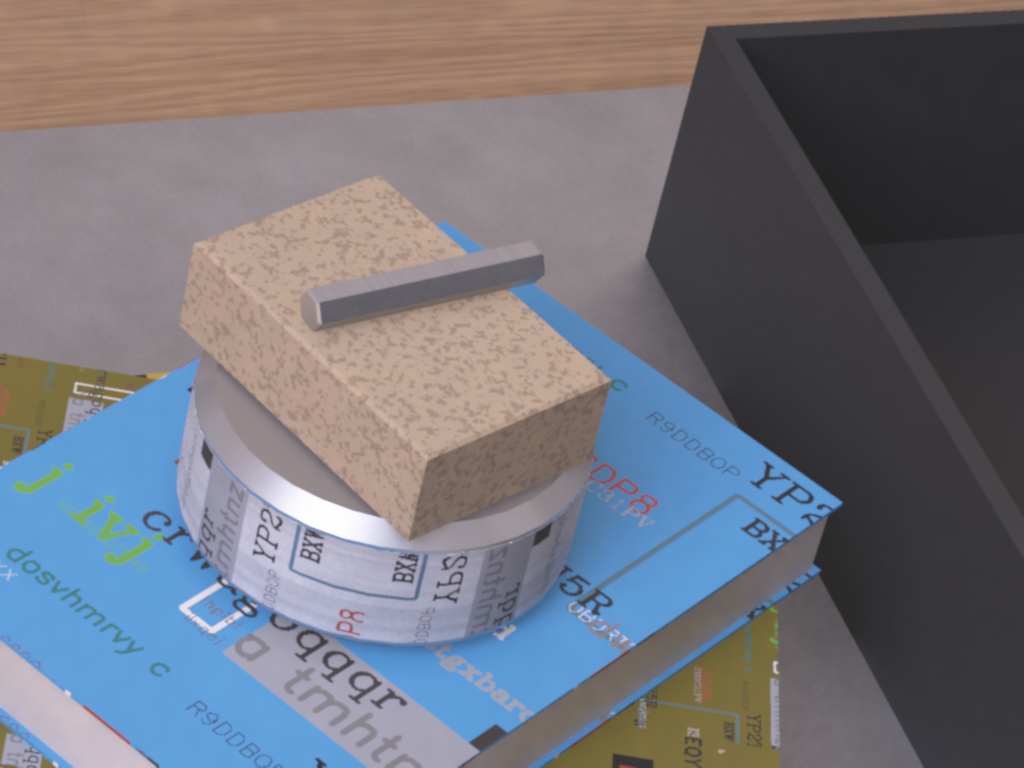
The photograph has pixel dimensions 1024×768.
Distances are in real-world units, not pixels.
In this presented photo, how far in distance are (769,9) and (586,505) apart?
1792 millimetres

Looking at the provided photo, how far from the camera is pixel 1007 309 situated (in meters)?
1.104

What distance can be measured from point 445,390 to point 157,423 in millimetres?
91

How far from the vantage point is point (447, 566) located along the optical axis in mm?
846

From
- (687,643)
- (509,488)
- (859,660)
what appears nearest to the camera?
(509,488)

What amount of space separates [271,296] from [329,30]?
5.674ft

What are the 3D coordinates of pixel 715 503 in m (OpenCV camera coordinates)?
(0.045, 0.026, 0.918)

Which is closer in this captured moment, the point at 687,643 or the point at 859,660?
the point at 687,643

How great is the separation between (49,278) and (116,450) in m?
0.158

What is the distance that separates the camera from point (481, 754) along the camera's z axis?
85.1 cm

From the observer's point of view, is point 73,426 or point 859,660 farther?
point 859,660

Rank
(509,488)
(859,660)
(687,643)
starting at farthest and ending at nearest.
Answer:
(859,660)
(687,643)
(509,488)

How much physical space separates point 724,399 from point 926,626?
0.116 metres

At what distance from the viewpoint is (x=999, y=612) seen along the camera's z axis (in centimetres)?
92.9

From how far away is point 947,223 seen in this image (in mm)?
1118

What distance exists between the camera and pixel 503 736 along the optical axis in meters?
0.851

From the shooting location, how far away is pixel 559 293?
1.078m

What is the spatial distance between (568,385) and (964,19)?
267 mm

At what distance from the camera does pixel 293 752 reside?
2.742 ft

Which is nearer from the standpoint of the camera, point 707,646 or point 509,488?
point 509,488

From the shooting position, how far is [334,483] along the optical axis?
846mm

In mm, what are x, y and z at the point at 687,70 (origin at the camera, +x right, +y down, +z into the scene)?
(109, -196, 2606)

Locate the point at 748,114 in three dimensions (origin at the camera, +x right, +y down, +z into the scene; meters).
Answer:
(0.058, -0.066, 1.030)
